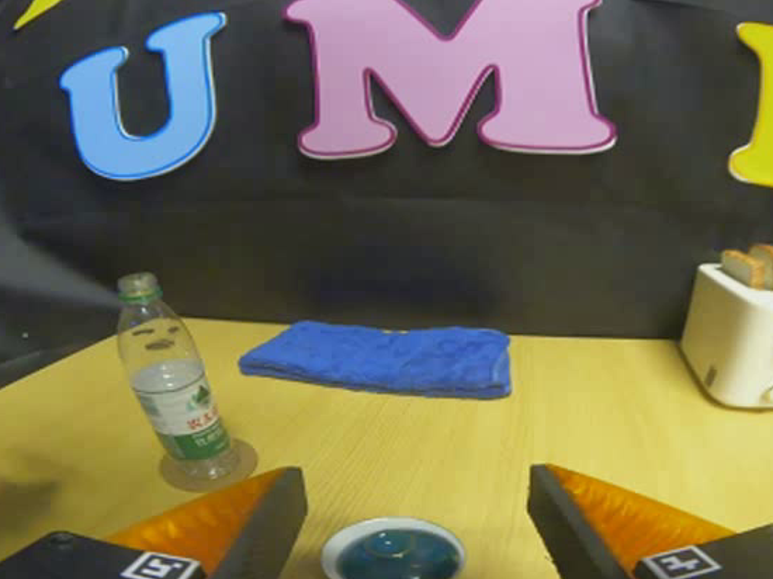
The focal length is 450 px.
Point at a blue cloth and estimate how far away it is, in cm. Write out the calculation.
Location: (377, 357)
Opposite edges: (248, 352), (509, 365)
Size in pixels = √((509 - 248)² + (365 - 352)²) = 261 px
Actual size ≈ 32.8 cm
Distance from the camera = focal length × actual size / size in pixels = 450 × 32.8 / 261 = 56.6 cm
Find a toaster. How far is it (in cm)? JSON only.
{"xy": [756, 335], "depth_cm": 36.9}
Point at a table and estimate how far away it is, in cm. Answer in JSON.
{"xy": [579, 413], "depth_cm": 44.1}
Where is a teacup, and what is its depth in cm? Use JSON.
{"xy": [392, 557], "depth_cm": 23.9}
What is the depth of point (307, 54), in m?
0.46
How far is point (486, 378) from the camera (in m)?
0.48
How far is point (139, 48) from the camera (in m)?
0.46
